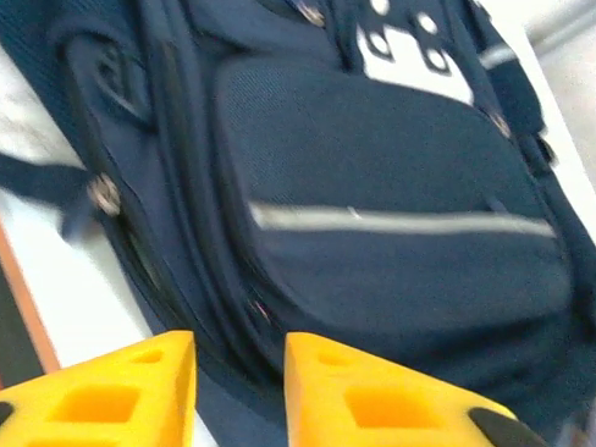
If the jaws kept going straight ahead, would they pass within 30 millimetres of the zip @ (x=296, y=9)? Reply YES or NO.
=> NO.
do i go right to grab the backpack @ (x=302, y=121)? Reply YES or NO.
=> YES.
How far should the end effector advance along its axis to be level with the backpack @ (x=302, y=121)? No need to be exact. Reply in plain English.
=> Measured along the approach axis, the fingertips are short of the backpack @ (x=302, y=121) by 7 inches.
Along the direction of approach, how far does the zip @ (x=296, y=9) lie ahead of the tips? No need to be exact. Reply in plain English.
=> Measured along the approach axis, the fingertips are short of the zip @ (x=296, y=9) by 10 inches.
